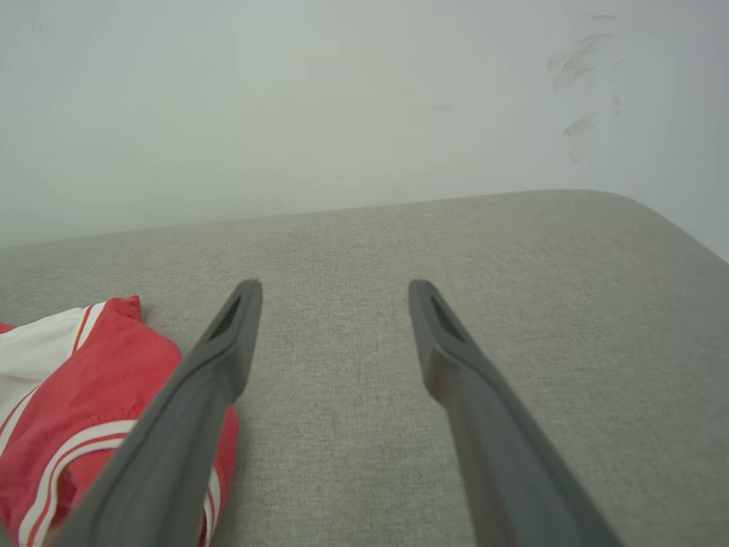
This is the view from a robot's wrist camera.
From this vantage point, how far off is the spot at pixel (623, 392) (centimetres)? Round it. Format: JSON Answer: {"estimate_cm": 23}
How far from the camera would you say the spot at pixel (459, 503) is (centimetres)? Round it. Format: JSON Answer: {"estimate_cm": 19}
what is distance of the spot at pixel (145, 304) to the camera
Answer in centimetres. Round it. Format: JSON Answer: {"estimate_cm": 32}
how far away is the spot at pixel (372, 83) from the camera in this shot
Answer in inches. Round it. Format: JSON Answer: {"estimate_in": 21}
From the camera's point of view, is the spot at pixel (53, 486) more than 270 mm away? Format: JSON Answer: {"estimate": false}
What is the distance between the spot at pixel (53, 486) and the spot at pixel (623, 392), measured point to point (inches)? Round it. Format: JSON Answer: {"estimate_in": 12}
